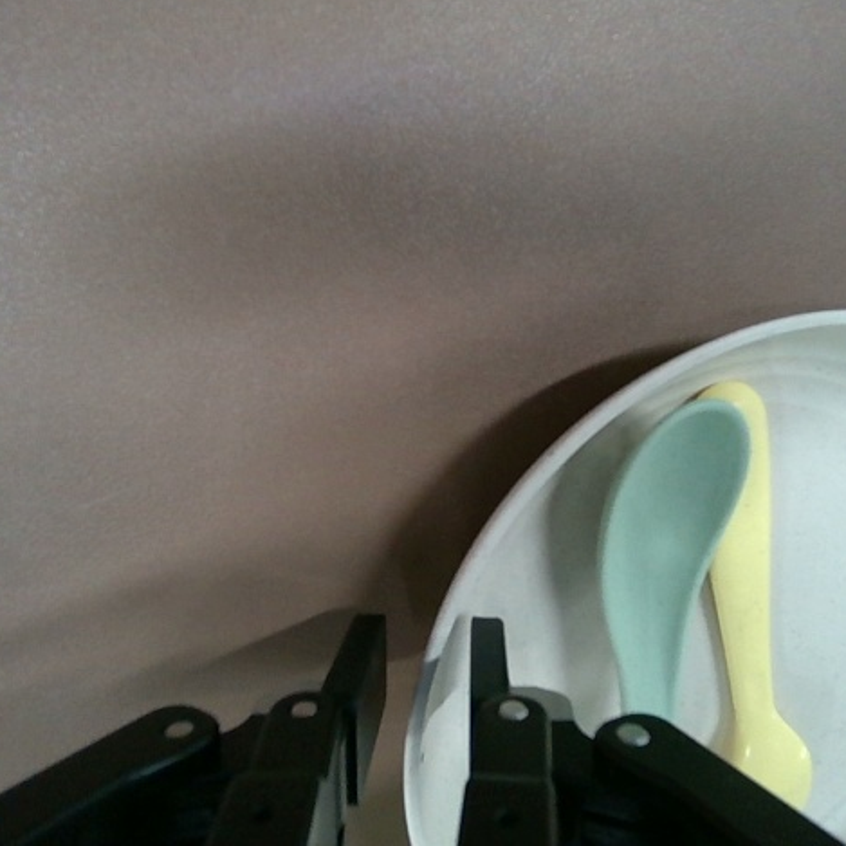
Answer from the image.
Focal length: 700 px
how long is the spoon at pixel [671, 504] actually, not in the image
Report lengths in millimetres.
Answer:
Around 70 millimetres
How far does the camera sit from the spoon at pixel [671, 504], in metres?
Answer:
Around 0.163 metres
